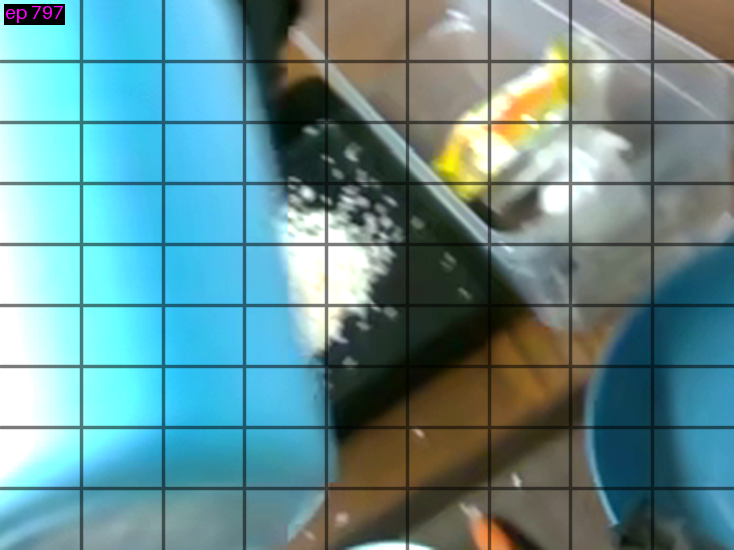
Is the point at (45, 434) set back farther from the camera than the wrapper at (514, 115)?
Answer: no
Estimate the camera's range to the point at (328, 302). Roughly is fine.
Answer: ~0.56 m
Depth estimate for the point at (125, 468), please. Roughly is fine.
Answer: ~0.09 m
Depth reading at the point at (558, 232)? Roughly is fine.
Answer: ~0.40 m
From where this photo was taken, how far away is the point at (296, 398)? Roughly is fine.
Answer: ~0.11 m
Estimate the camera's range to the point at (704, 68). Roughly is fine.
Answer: ~0.42 m
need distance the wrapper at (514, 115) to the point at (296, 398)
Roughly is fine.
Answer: ~0.42 m
